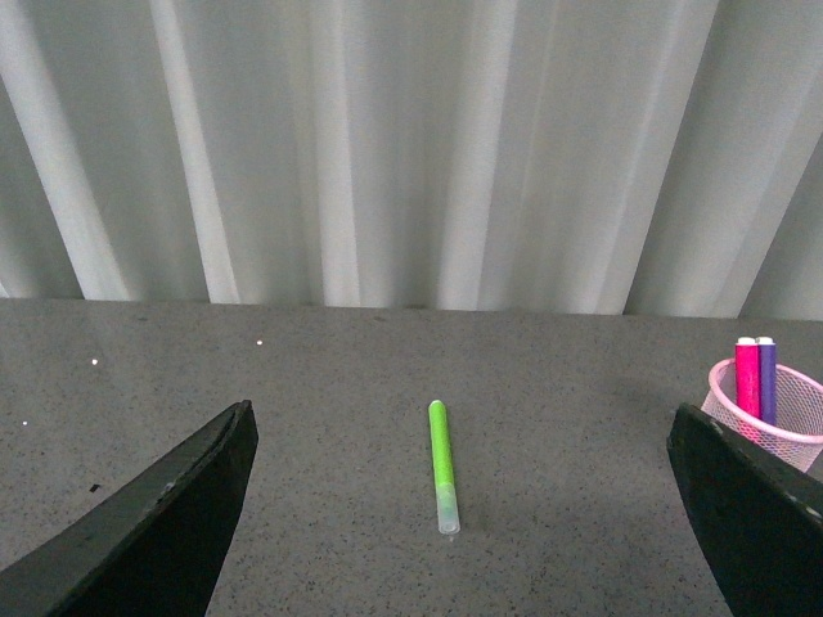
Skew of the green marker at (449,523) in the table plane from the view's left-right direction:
87°
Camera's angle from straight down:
60°
